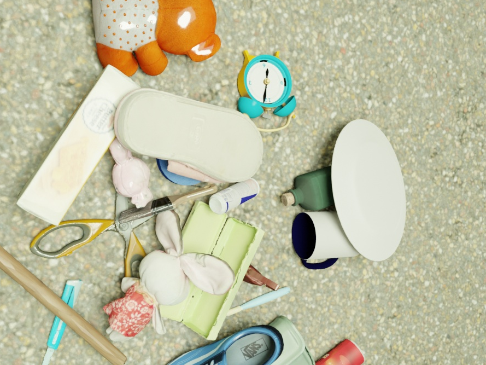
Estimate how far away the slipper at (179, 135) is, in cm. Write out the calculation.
Edge pixels: (116, 109), (262, 157)
Physical size parallel to the image plane: about 21.8 cm
Apparent size = sqrt((262 - 116)^2 + (157 - 109)^2) = 154 px
Focal length: about 500 px
Depth = focal length * physical size / apparent size = 500 * 21.8 / 154 = 70.8 cm
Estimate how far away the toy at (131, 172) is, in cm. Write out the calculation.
Edge pixels: (115, 138), (143, 206)
Physical size parallel to the image plane: about 10.3 cm
Apparent size = sqrt((143 - 115)^2 + (206 - 138)^2) = 74 px
Depth = focal length * physical size / apparent size = 500 * 10.3 / 74 = 69.6 cm
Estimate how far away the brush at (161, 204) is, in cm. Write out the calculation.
Edge pixels: (118, 218), (217, 187)
Physical size parallel to the image plane: about 15.0 cm
Apparent size = sqrt((217 - 118)^2 + (218 - 187)^2) = 104 px
Depth = focal length * physical size / apparent size = 500 * 15.0 / 104 = 72.1 cm
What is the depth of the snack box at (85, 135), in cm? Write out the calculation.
Edge pixels: (125, 76), (35, 216)
Physical size parallel to the image plane: about 22.0 cm
Apparent size = sqrt((125 - 35)^2 + (216 - 76)^2) = 166 px
Depth = focal length * physical size / apparent size = 500 * 22.0 / 166 = 66.3 cm
